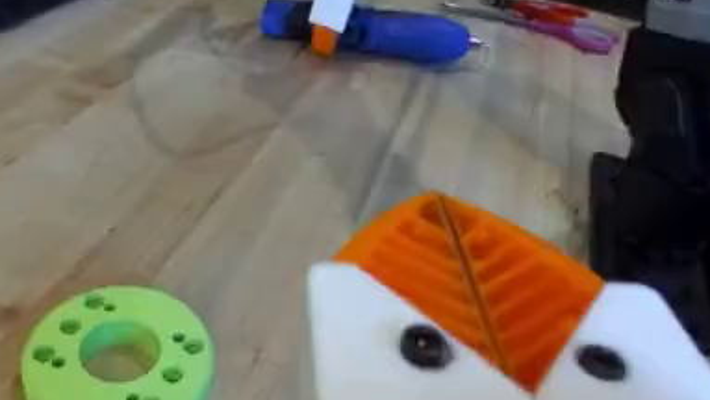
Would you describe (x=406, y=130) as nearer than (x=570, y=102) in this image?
Yes

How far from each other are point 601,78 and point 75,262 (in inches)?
22.50

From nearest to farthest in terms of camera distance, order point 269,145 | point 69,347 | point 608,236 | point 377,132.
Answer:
point 69,347, point 608,236, point 269,145, point 377,132

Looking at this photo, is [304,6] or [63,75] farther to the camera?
[304,6]

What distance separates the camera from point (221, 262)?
40.1 cm

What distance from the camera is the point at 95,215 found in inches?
16.08

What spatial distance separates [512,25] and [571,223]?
1.247 ft

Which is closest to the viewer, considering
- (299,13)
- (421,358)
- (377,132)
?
(421,358)

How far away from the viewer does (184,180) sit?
45.6cm

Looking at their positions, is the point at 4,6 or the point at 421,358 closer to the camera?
the point at 421,358

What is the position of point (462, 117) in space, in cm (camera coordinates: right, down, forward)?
(9.3, -7.3, 60.5)

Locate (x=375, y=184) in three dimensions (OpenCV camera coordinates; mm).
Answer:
(14, -12, 498)

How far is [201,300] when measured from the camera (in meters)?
0.372

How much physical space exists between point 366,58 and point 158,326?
41.0 cm

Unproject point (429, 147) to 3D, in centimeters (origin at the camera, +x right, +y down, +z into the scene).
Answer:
(5.9, -4.3, 55.4)

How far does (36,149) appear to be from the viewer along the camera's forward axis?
0.450 meters

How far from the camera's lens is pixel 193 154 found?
1.582 feet

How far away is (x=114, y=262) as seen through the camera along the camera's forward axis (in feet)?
1.253

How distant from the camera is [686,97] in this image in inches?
16.35

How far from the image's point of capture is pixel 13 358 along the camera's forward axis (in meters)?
0.317

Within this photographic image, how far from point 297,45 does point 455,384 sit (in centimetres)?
59.0

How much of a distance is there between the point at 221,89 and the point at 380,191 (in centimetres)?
17.4

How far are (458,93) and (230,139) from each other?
0.241m
